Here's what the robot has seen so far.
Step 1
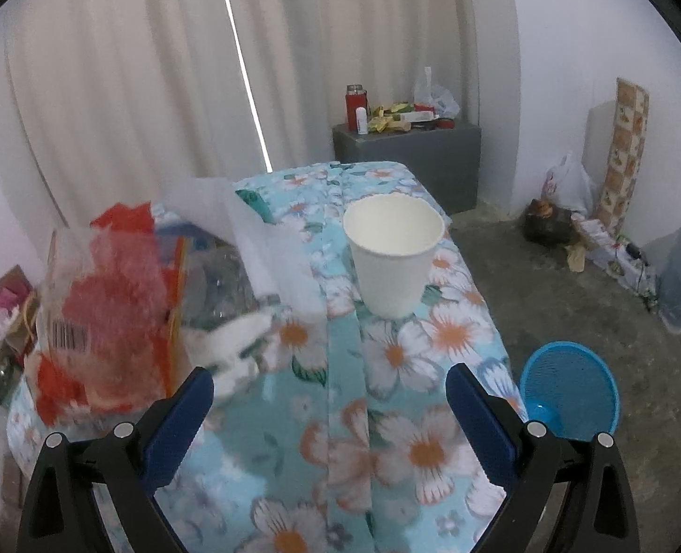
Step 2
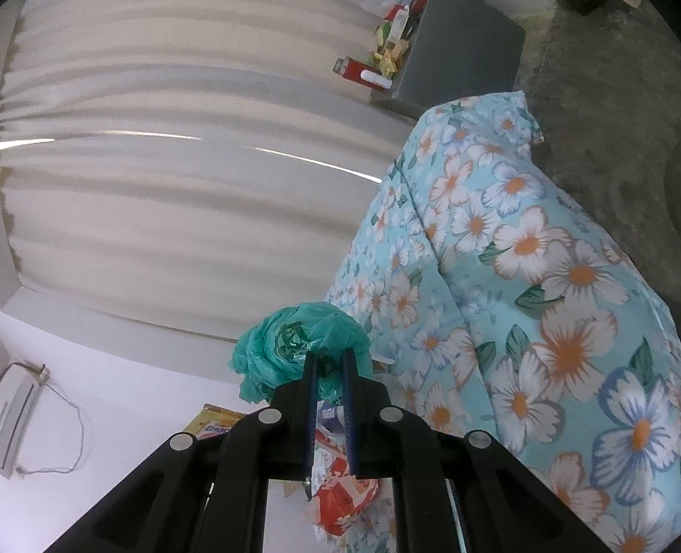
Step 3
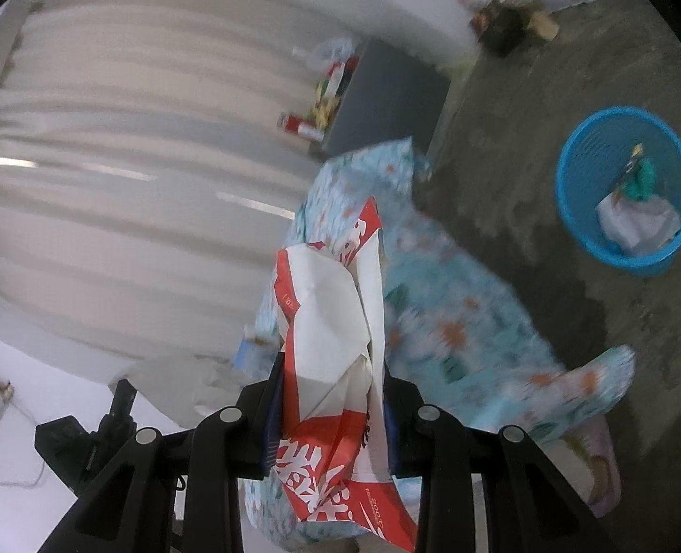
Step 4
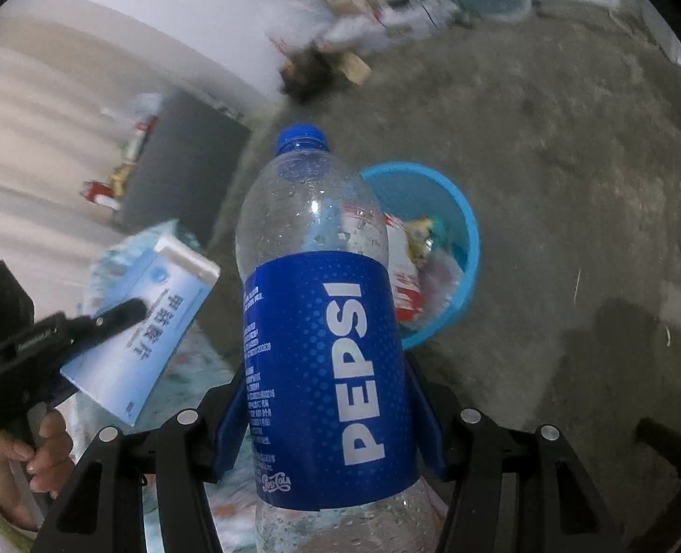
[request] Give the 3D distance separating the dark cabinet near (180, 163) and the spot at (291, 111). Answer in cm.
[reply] 46
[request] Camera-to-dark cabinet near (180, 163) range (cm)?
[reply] 89
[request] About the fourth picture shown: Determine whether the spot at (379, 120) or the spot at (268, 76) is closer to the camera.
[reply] spot at (379, 120)
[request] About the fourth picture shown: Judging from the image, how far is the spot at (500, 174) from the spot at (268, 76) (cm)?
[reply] 97
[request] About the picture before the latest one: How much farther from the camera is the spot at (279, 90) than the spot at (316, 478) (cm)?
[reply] 104
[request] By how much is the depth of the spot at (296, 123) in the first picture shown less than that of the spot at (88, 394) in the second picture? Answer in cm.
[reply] 23
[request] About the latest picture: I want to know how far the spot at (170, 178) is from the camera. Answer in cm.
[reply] 88
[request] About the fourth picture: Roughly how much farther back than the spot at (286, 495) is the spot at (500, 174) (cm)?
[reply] 42
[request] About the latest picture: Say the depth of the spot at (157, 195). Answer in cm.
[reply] 85
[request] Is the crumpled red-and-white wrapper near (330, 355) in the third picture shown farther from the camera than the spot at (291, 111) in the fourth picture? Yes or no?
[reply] no
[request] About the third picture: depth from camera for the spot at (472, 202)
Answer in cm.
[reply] 80
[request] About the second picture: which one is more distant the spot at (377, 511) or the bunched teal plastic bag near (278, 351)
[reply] spot at (377, 511)
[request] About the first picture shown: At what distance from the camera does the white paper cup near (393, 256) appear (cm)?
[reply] 18
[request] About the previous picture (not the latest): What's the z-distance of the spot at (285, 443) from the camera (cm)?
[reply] 9
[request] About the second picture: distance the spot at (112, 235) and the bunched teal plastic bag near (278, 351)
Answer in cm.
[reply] 148
